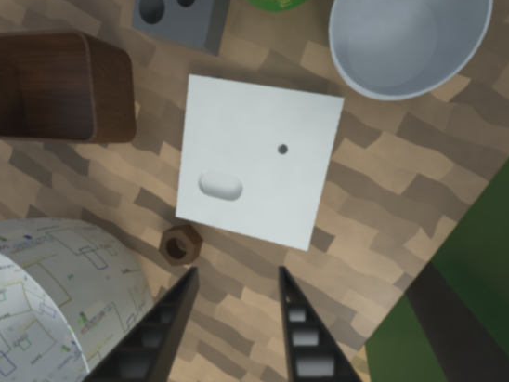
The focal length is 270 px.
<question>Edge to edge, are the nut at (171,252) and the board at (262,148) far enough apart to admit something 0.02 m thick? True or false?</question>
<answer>False.</answer>
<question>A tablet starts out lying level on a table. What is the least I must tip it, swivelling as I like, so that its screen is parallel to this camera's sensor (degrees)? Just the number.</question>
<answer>18</answer>
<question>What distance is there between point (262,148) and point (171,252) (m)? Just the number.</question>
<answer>0.15</answer>
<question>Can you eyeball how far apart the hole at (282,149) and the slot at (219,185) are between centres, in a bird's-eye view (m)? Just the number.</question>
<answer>0.07</answer>
